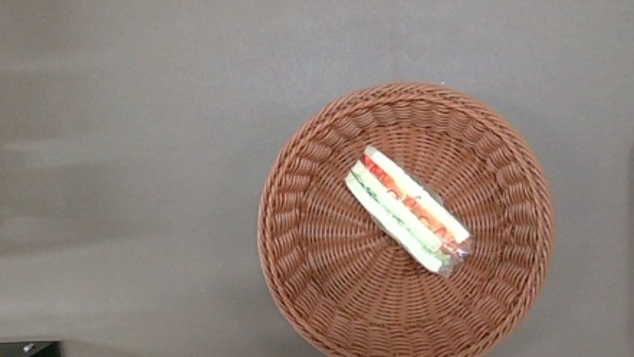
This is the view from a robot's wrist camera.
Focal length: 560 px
the round reddish-brown wicker basket at (319, 277) → the sandwich at (407, 210) length	14.7 cm
width (the sandwich at (407, 210))	5.2 cm
depth to the sandwich at (407, 210)	50.5 cm
